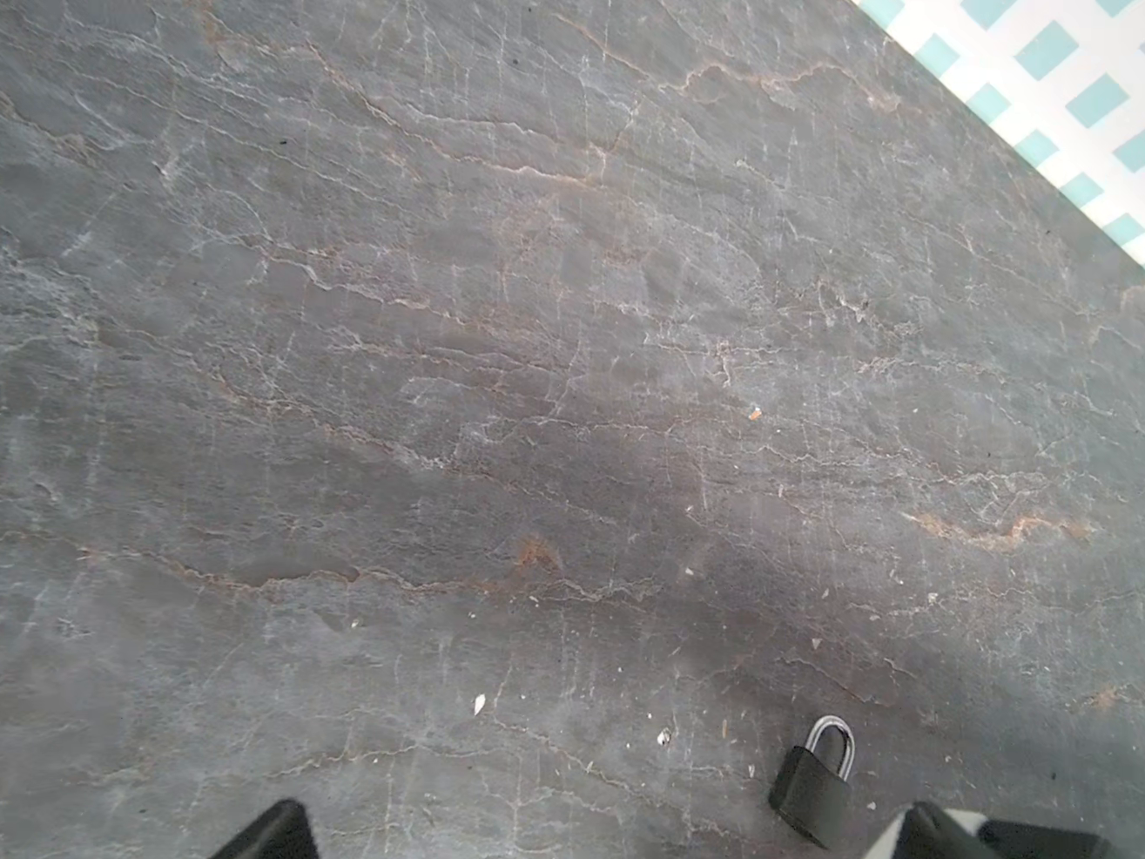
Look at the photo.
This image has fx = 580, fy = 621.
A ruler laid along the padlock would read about 0.05 meters.
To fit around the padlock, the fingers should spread 0.03 meters.
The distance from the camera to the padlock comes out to 0.26 meters.
